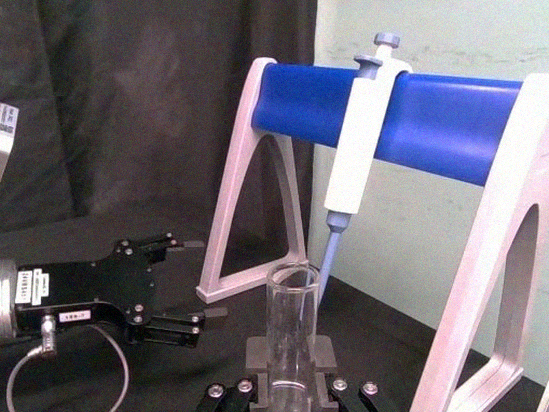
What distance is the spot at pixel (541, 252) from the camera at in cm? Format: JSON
{"estimate_cm": 32.5}
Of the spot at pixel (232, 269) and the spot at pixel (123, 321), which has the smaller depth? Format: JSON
{"estimate": "spot at pixel (123, 321)"}
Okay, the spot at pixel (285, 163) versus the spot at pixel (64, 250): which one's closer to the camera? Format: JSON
{"estimate": "spot at pixel (285, 163)"}
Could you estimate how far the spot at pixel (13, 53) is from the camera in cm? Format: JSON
{"estimate_cm": 57.1}
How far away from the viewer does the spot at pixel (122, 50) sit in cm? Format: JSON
{"estimate_cm": 67.2}
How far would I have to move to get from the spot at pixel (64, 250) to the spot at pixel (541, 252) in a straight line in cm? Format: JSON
{"estimate_cm": 57.8}
